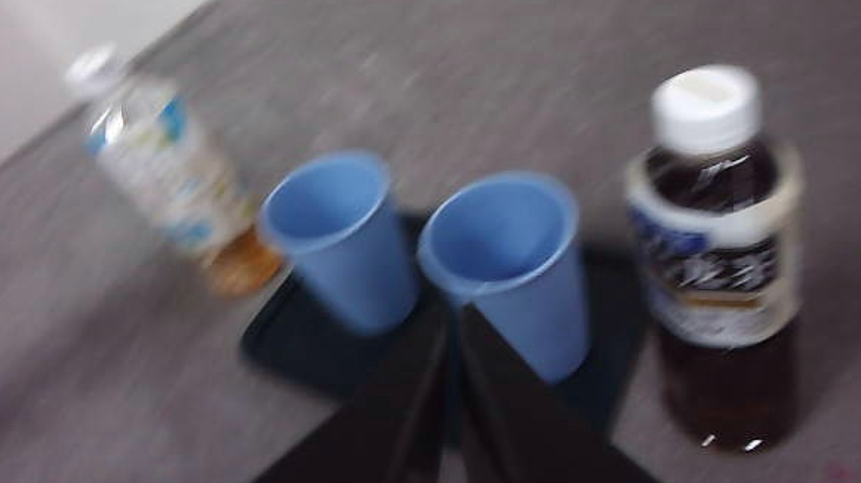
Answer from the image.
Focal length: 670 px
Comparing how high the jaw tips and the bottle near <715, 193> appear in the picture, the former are lower.
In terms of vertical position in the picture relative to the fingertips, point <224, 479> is further down.
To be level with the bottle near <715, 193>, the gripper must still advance 4.5 in.
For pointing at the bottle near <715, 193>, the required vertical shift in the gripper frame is down.
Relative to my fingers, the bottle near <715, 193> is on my right.
